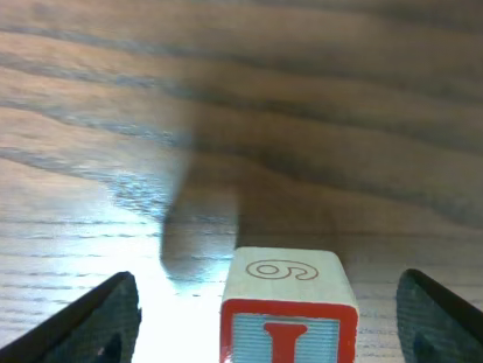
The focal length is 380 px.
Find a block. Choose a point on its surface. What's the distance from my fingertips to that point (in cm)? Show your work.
Where the fingertips would meet: pixel (261, 300), depth ≈ 9.5 cm
Block: pixel (291, 313), depth ≈ 8.0 cm
Ahead = object depth - fingertip depth = 8.0 - 9.5 = -1.5 cm
Right of the fingertips ≈ 0.6 cm
Down from the fingertips ≈ -0.3 cm
Distance = √(ahead² + right² + down²) = √((-1.5)² + 0.6² + (-0.3)²) = 1.6 cm
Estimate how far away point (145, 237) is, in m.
0.110
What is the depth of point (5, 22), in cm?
10.3
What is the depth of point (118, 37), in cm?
10.2
